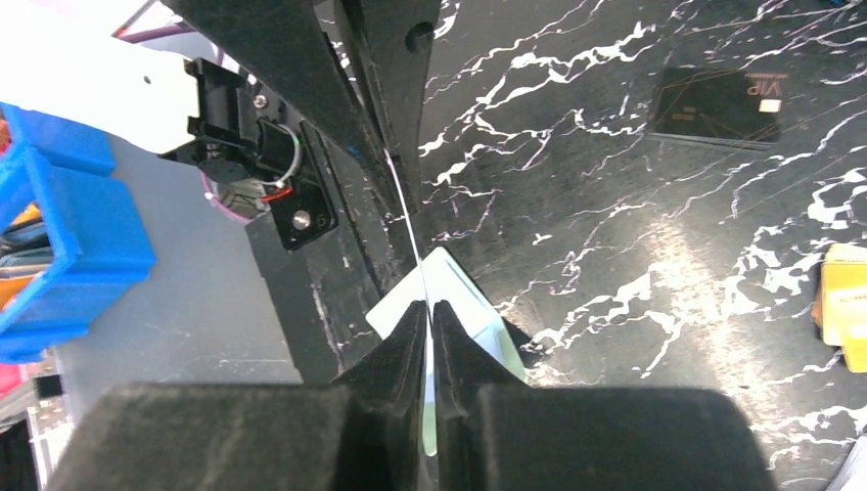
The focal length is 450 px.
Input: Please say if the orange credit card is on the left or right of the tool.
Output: right
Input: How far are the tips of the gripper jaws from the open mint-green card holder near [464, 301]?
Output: 24.9 cm
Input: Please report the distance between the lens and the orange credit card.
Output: 29.2 cm
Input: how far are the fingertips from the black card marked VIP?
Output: 31.0 cm
